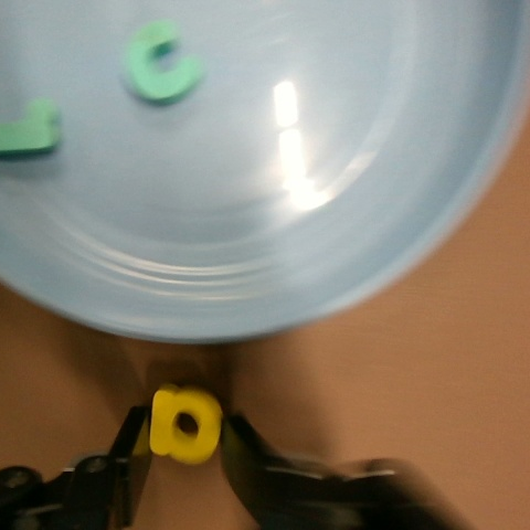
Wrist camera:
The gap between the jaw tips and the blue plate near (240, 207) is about 88 mm.
